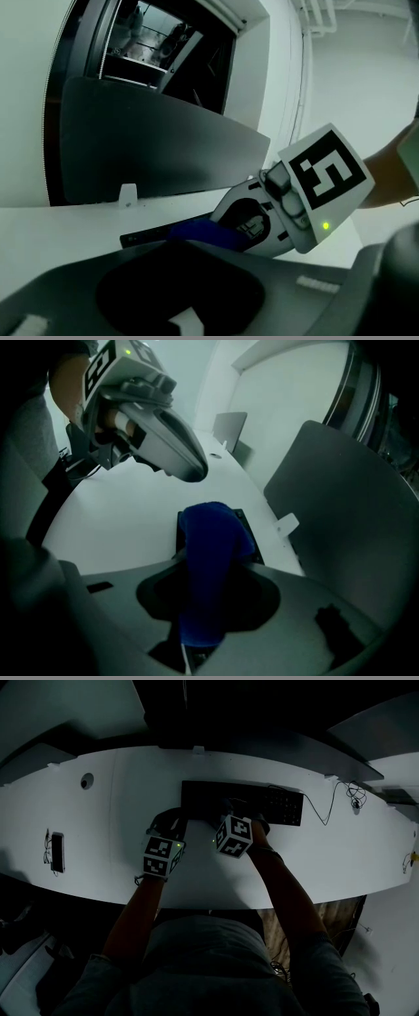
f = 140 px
distance the dark panel at (151, 153) and point (64, 169)
Measure in centimetres. Looks like 17.2 cm.
I'm wondering how far point (218, 122) is from point (234, 184). Measure in centimetres. 29.0 cm
Based on this photo, what's the distance between point (155, 180) and point (107, 151) (centimetres)? Roughly 13.1 cm in a straight line.
distance camera the dark panel at (151, 153)
Measure in centimetres. Somewhere near 26.9 cm.
which one closer to camera, point (190, 207) or point (234, 184)? Point (190, 207) is closest.
